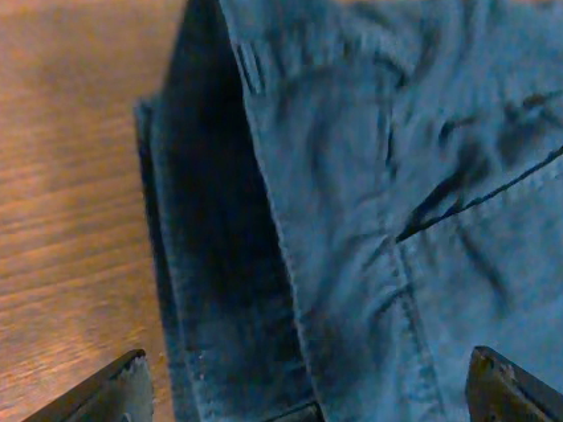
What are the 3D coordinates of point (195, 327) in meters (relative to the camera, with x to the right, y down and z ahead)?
(-0.025, 0.035, 0.130)

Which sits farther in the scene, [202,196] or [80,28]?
[80,28]

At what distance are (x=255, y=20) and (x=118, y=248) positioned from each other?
9.5 cm

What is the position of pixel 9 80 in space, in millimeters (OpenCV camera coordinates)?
(-97, -47, 161)

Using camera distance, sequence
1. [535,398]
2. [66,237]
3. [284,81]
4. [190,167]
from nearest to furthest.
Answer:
[535,398] → [284,81] → [190,167] → [66,237]

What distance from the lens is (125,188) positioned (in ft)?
0.534

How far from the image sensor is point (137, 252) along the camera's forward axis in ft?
0.525

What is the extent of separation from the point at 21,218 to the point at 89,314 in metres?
0.040

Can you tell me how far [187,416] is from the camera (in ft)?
0.483

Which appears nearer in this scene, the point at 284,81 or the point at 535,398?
the point at 535,398

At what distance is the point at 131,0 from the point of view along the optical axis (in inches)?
6.91

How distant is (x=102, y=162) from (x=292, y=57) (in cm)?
8.8

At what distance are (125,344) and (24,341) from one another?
31 mm

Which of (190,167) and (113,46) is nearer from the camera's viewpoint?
(190,167)

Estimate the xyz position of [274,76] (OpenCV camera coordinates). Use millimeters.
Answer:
(-1, -34, 110)

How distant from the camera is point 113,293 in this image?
0.156 metres

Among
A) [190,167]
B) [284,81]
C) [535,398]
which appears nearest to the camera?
[535,398]

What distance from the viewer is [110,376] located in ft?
0.262

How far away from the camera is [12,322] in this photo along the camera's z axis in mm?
148

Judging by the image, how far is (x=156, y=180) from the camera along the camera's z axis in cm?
13.3

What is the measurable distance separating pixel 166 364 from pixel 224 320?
0.040 meters

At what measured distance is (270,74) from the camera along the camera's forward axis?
0.360 ft
